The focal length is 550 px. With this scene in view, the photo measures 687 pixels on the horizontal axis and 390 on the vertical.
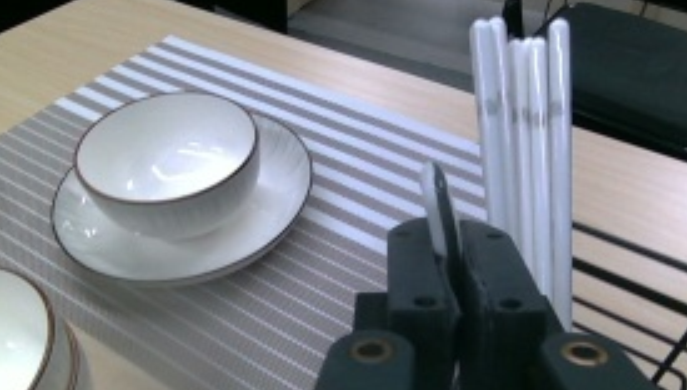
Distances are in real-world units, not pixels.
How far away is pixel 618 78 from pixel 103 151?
87.6 cm

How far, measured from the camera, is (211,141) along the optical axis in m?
0.408

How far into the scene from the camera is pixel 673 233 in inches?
15.12

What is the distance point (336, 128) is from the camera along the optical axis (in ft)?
1.620

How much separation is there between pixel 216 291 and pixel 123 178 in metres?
0.097

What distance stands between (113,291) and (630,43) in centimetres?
102.3

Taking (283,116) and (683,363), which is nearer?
(683,363)

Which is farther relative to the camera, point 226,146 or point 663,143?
point 663,143

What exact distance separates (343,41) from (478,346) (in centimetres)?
193.2

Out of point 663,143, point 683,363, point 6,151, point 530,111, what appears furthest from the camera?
point 663,143

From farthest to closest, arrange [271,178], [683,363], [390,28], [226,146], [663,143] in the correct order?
[390,28], [663,143], [271,178], [226,146], [683,363]

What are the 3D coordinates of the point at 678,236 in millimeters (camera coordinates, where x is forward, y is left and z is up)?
(382, -251, -30)

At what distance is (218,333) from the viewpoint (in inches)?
13.65

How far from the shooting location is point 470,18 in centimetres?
201.2

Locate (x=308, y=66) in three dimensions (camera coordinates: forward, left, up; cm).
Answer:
(57.2, 3.4, 13.1)

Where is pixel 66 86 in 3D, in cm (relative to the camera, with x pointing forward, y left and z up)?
(56.3, 26.8, 10.5)

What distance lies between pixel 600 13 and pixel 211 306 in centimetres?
107.1

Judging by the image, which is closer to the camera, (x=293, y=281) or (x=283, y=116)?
(x=293, y=281)

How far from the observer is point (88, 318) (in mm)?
361

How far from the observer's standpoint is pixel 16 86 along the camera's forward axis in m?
0.566

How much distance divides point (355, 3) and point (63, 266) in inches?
75.67

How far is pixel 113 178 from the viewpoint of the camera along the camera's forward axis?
14.70 inches

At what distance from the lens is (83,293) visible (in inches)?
14.81
